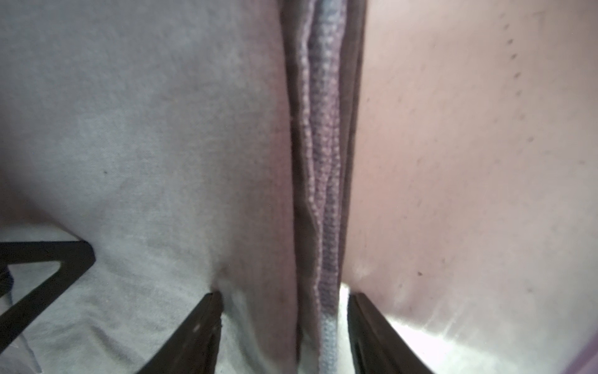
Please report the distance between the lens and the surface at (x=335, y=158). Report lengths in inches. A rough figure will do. about 3 inches
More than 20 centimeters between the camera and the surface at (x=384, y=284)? no
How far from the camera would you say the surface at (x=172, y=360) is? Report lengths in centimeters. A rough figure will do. about 6 centimeters
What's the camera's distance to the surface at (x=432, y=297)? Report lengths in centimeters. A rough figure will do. about 9 centimeters
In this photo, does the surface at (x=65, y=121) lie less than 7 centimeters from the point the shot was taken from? no
